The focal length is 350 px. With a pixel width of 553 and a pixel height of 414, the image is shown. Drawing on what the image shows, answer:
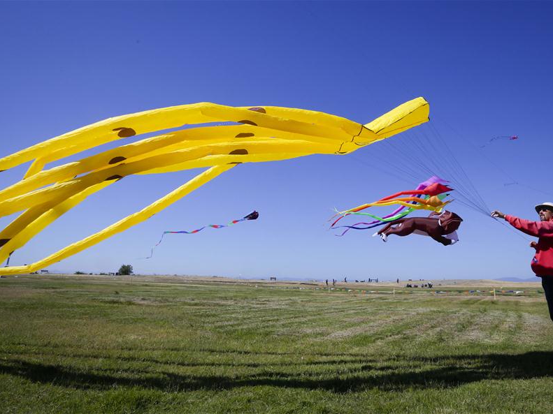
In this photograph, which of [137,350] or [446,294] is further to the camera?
[446,294]

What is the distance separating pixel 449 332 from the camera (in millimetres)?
9670

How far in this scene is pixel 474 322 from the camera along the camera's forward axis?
11.6 meters

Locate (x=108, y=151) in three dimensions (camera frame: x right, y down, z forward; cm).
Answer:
(-247, -82, 534)

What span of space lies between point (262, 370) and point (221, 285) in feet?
148

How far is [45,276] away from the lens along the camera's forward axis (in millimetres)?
67528

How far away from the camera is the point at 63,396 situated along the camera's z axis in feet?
15.2

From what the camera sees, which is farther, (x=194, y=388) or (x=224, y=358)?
(x=224, y=358)

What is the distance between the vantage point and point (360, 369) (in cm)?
584

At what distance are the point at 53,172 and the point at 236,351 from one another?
4.79 m

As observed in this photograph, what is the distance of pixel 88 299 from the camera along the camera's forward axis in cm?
1843

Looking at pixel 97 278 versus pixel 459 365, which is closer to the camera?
pixel 459 365

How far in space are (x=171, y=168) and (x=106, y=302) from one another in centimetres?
1389

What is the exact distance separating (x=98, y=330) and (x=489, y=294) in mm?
36568

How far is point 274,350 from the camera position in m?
7.43

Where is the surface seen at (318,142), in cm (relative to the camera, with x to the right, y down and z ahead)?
(70, -107, 585)

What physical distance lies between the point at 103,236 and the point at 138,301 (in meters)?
12.9

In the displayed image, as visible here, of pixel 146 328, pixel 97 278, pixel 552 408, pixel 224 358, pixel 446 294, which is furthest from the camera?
pixel 97 278

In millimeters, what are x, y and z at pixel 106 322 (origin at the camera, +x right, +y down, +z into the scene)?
(-5172, 3517, 11062)

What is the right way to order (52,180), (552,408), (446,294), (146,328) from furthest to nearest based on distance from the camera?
(446,294), (146,328), (52,180), (552,408)

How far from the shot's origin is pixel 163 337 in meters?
8.79

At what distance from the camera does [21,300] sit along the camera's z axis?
16.7 m

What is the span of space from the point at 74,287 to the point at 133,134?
29.7 meters
